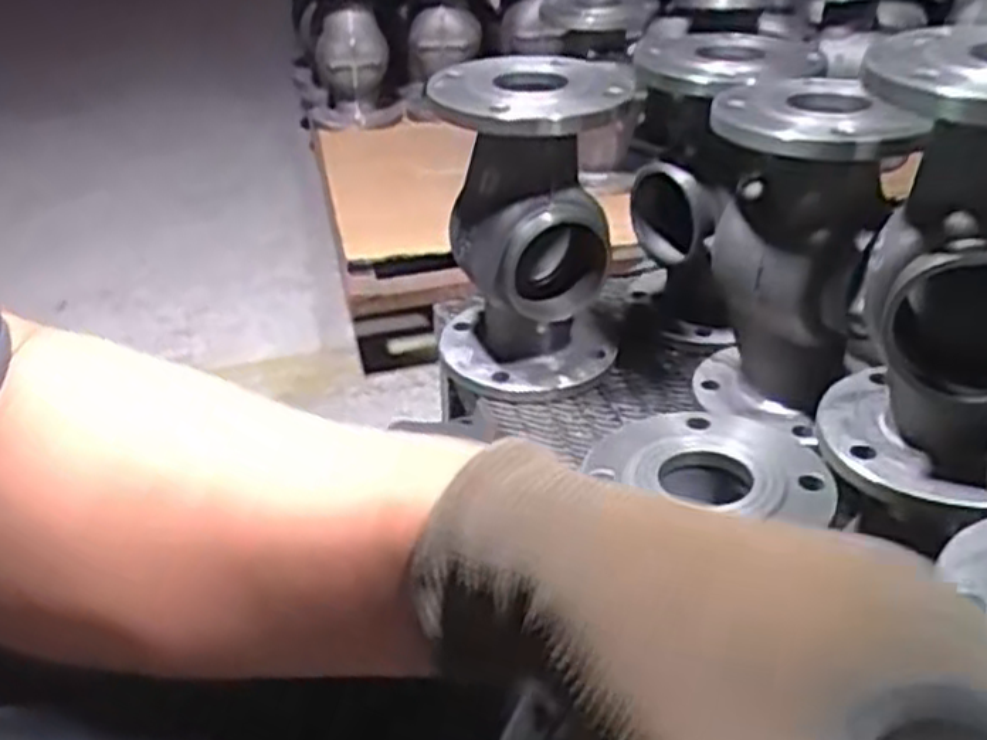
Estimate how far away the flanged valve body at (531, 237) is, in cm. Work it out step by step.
Opposite edges: (528, 55), (544, 399)
True span ≈ 32.2 cm
Apparent span = √((544 − 528)² + (399 − 55)²) = 344 px
Focal length ≈ 1010 px
Distance from the camera = focal length × true span ÷ apparent span = 1010 × 32.2 ÷ 344 = 94.5 cm
